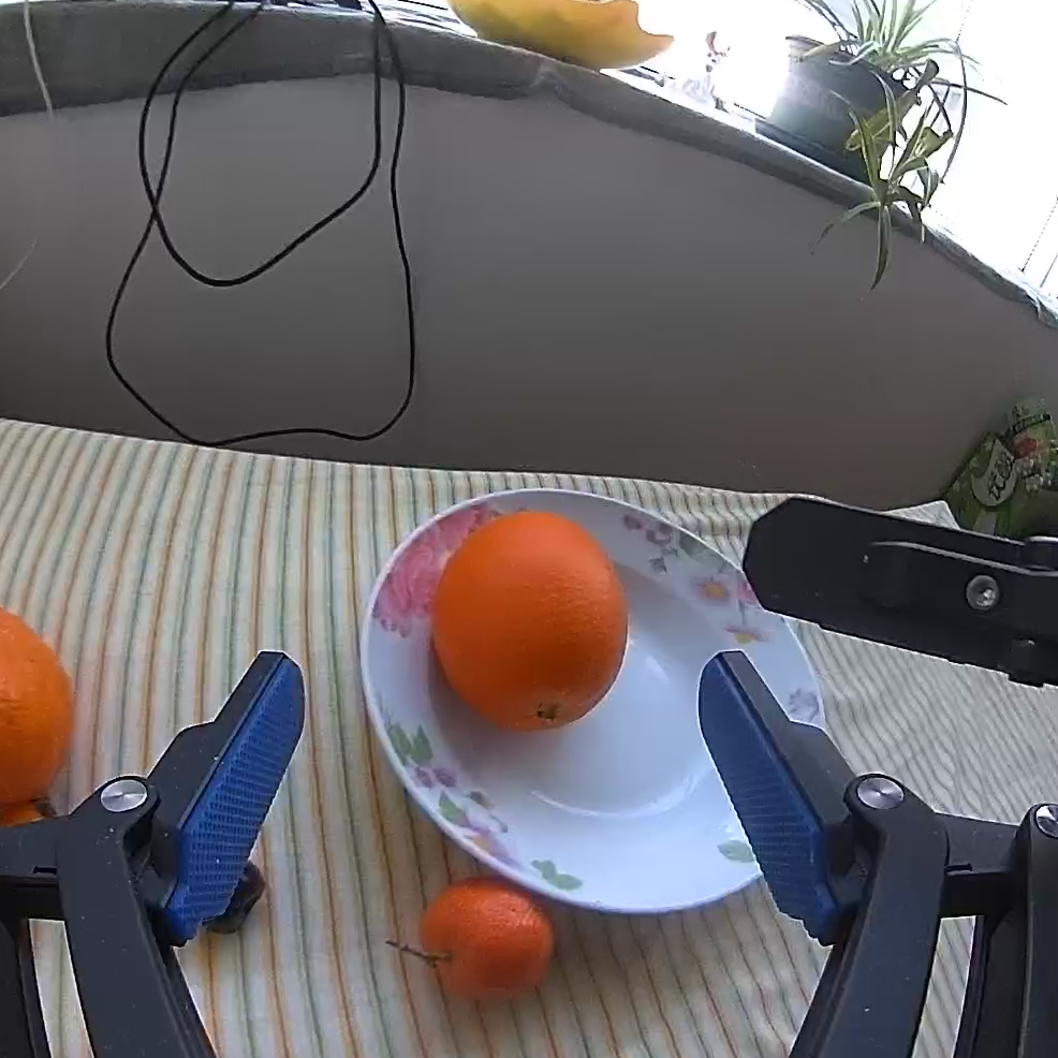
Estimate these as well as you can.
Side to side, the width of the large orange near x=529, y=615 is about 2.4 inches.
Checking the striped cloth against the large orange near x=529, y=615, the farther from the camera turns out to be the striped cloth.
